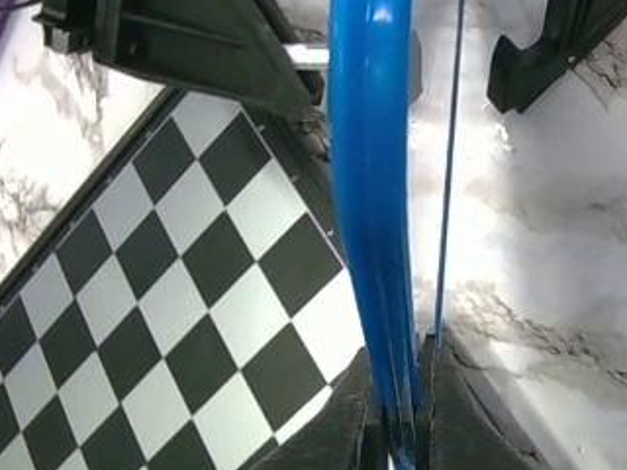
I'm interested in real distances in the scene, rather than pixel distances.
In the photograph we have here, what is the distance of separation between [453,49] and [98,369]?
0.242 meters

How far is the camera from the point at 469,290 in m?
0.320

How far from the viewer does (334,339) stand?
0.331 meters

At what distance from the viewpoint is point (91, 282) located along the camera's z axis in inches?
17.15

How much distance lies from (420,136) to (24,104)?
0.314m

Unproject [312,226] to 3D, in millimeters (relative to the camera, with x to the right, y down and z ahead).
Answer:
(0, -4, 351)

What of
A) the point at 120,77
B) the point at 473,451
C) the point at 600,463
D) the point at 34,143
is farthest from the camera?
the point at 34,143

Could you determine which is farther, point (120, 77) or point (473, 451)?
point (120, 77)

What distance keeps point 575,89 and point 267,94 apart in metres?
0.129

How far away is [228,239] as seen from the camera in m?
0.380

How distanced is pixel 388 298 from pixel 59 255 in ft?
1.307

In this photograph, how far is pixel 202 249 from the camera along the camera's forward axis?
390mm

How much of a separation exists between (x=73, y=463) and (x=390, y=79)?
1.280 ft

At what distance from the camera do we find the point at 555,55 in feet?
0.982

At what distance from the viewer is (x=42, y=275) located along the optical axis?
46.4cm

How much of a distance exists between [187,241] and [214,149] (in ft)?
0.157

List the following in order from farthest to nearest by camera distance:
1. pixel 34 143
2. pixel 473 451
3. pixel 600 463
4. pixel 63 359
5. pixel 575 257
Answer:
pixel 34 143 > pixel 63 359 > pixel 575 257 > pixel 600 463 > pixel 473 451

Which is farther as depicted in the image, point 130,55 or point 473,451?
point 130,55

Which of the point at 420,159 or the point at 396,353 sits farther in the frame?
the point at 420,159

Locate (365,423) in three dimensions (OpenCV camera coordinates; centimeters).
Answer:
(0.7, 2.6, 10.3)

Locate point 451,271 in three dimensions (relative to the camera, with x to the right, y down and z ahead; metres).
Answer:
(0.060, 0.016, 0.327)

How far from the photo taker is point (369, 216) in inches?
3.12

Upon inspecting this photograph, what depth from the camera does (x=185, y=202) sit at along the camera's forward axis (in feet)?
1.324
